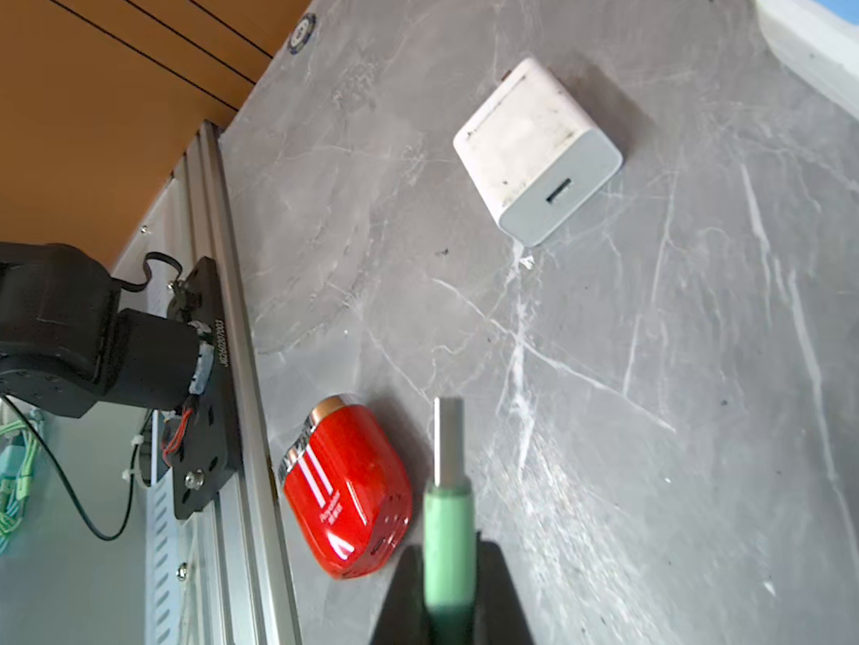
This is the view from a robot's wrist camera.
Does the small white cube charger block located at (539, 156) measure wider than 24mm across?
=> yes
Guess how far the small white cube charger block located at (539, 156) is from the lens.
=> Looks like 21.0cm.
